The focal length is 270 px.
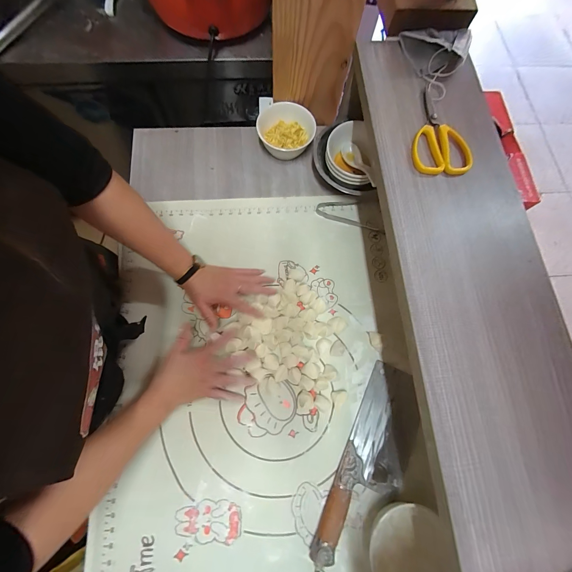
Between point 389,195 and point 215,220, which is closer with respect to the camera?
point 389,195

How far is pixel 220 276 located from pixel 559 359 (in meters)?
0.492

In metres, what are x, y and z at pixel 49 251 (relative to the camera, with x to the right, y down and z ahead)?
(-0.198, -0.029, 0.224)

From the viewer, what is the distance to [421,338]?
32.9 cm

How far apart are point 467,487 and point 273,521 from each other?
297 mm

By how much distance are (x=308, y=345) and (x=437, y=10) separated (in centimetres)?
60.9

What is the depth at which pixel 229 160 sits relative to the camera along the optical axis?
590 millimetres

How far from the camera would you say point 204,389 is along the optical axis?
0.437m

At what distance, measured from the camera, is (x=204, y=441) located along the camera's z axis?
44.9cm

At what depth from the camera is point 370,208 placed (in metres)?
0.564

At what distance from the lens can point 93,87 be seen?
668 millimetres

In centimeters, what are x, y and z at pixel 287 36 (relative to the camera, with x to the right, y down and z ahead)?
(0.3, -44.6, 47.6)

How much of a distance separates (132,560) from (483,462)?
20.16 inches

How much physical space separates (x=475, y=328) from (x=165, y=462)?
50.7 cm

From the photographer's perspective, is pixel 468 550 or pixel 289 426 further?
pixel 289 426

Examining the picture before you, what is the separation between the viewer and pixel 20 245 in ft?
0.660

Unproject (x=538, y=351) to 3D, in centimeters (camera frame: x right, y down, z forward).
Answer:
(31.2, 8.1, 32.9)

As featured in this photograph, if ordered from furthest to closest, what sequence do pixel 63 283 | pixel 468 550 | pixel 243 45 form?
pixel 243 45 → pixel 468 550 → pixel 63 283

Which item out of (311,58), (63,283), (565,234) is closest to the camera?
(63,283)

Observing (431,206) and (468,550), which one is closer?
(468,550)

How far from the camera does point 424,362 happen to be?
32.2 centimetres

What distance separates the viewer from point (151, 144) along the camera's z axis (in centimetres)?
59.2

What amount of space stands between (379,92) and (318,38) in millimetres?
155
